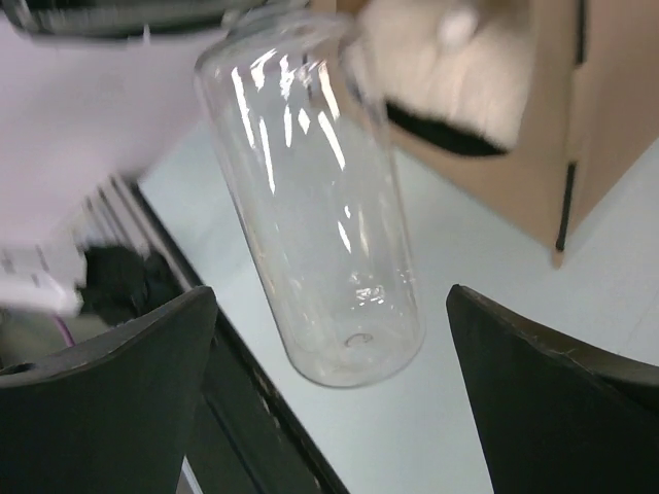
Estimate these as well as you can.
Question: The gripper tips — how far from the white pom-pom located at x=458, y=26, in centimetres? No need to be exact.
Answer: 38 centimetres

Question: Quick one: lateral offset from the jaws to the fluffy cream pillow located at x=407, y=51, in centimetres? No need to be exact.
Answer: right 9 centimetres

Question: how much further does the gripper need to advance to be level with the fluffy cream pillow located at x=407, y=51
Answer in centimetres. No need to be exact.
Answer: 40 centimetres

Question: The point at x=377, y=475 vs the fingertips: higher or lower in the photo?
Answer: lower

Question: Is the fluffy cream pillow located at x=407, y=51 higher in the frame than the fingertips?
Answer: yes

